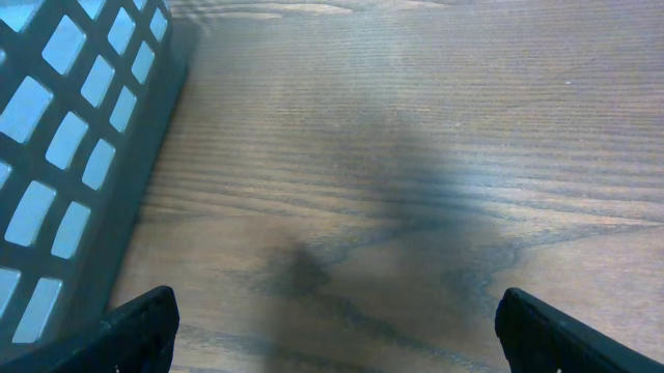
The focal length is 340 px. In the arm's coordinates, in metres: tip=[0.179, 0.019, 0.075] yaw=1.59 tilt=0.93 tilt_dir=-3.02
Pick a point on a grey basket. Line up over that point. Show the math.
Grey basket: pixel (93, 70)
Going straight down, the gripper lands at: (353, 327)
Error right in the picture ≈ -0.118 m
Error up in the picture ≈ 0.111 m
Picture right, in the arm's axes = (cos(yaw), sin(yaw)) = (cos(1.59), sin(1.59)) = (-0.019, 1.000)
Picture up, in the arm's axes = (-sin(yaw), cos(yaw)) = (-1.000, -0.019)
Move = error right × picture right + error up × picture up = -0.118 × (-0.019, 1.000) + 0.111 × (-1.000, -0.019) = (-0.109, -0.120) m
Target = tip + move = (0.179, 0.019) + (-0.109, -0.120) = (0.070, -0.101) m
Length of the move = √((-0.109)² + (-0.120)²) = 0.162 m
Lined up before the move (within 0.02 m)? 0.162 ≥ 0.02, so no
